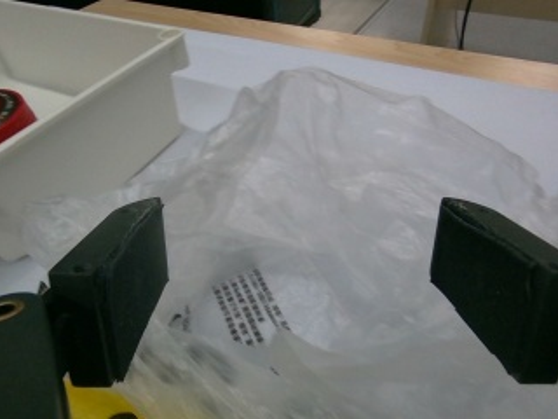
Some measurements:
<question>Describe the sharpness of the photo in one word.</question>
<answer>Soft</answer>
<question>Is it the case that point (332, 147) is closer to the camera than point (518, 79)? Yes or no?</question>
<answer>yes</answer>
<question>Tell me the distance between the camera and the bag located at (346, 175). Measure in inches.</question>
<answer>10.0 in</answer>
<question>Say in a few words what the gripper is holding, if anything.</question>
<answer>Nothing; its jaws are open</answer>
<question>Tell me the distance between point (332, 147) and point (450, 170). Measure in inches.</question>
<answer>3.2 in</answer>
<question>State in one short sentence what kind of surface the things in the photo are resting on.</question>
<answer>They are resting on a white surface with a wooden edge.</answer>
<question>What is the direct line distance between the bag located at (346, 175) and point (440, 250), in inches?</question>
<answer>6.2 in</answer>
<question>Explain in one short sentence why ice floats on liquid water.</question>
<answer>Ice floats because it is less dense than liquid water.</answer>
